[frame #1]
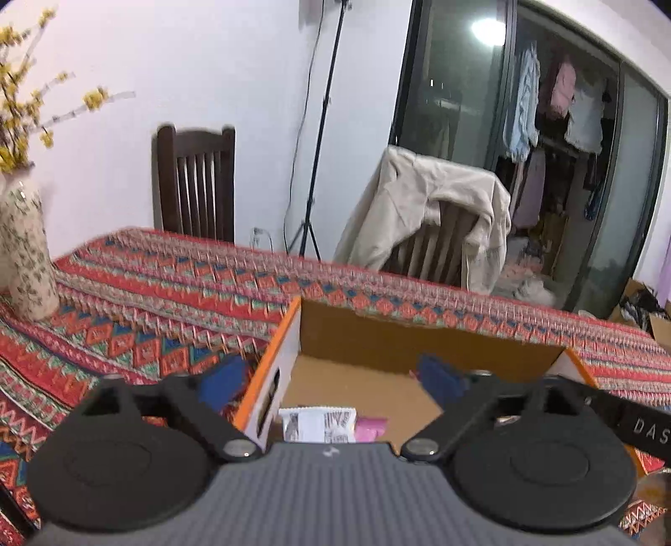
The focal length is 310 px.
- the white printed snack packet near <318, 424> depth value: 20cm
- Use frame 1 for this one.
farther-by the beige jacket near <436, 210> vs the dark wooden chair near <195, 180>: 24cm
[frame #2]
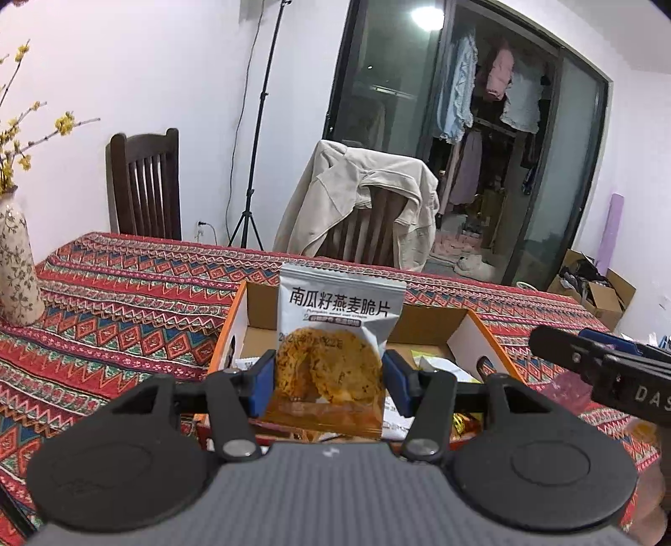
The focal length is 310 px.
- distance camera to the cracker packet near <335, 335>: 14cm
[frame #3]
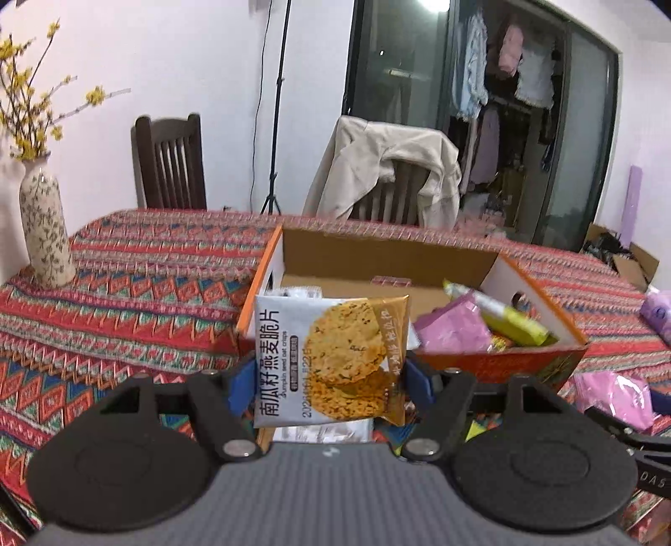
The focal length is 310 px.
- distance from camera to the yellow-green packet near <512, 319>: 29cm
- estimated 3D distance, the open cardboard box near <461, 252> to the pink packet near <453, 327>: 18cm
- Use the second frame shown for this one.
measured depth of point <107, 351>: 31cm
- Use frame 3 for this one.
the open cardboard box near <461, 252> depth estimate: 42cm
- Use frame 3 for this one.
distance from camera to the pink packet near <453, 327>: 28cm
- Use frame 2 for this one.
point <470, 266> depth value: 274cm
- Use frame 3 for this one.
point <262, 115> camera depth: 156cm
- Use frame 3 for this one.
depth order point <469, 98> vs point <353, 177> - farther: point <469, 98>
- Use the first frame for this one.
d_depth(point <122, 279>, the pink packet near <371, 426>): 18cm
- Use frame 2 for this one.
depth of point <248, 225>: 184cm
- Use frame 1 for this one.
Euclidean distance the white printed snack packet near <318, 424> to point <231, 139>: 100cm
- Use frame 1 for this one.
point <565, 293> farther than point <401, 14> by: 96cm
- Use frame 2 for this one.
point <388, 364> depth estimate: 13cm
